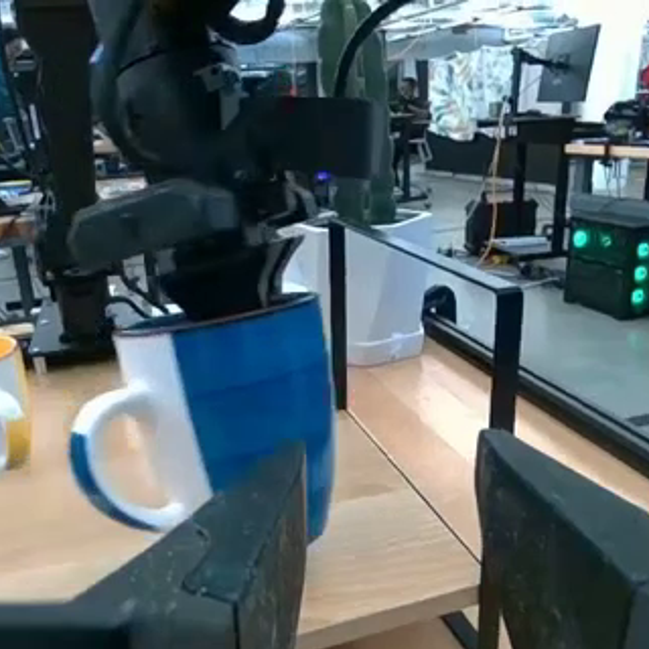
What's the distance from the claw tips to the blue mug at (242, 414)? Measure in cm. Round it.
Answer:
15 cm.
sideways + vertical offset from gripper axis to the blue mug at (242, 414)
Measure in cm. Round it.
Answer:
Left: 4 cm / down: 5 cm.
